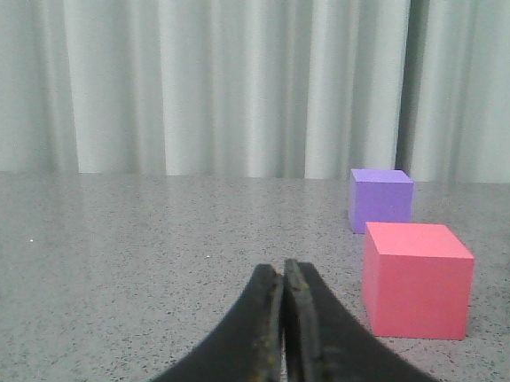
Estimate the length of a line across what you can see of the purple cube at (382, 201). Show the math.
Real span ≈ 6.7 cm
Edge pixels: (349, 201), (411, 201)
Span in the image = 411 - 349 = 62 px
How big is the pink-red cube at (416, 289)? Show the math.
Real span ≈ 8.3 cm
Edge pixels: (414, 336), (420, 223)
Span in the image = √((420 - 414)² + (336 - 223)²) = 113 px
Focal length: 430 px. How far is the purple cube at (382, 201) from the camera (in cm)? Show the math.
Distance = focal length × real span / span in the image = 430 × 6.7 / 62 = 46.5 cm
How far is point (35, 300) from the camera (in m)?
0.335
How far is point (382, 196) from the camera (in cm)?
46.9
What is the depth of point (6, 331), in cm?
29.4
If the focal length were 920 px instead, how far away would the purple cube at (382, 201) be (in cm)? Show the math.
Distance = focal length × real span / span in the image = 920 × 6.7 / 62 = 99.4 cm
